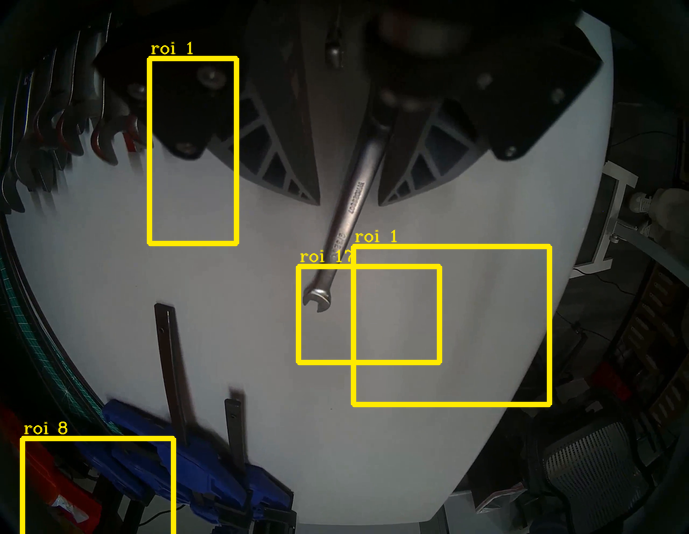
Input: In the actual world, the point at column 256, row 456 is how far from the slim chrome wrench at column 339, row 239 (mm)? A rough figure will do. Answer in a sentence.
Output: The distance of the point at column 256, row 456 from the slim chrome wrench at column 339, row 239 is about 262 mm.
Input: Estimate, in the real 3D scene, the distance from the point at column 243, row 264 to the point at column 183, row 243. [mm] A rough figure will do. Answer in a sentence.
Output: Measured in 3D, the distance from the point at column 243, row 264 to the point at column 183, row 243 is 34 mm.
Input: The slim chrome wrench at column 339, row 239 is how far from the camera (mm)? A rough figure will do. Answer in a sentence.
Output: The depth at the slim chrome wrench at column 339, row 239 is 124 mm.
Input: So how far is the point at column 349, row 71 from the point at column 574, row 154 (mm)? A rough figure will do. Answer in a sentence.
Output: The 3D distance between the point at column 349, row 71 and the point at column 574, row 154 comes to 112 mm.
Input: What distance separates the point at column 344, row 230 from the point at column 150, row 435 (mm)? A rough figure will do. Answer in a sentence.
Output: The Euclidean distance from the point at column 344, row 230 to the point at column 150, row 435 measures 259 mm.
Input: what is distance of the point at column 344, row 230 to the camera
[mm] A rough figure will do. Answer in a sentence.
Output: The point at column 344, row 230 appears at a camera distance of 122 mm.
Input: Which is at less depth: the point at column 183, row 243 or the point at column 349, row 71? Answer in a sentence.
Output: Between the point at column 183, row 243 and the point at column 349, row 71, the one that comes first in depth is the point at column 349, row 71.
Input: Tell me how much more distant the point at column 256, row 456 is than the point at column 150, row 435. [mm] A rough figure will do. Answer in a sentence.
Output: In this image, the point at column 256, row 456 is behind the point at column 150, row 435 by roughly 51 mm.
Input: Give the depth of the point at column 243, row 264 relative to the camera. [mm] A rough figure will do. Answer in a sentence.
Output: From the lens, the point at column 243, row 264 is about 137 mm away.
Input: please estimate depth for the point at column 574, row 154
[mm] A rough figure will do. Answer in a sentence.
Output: From the lens, the point at column 574, row 154 is about 107 mm away.
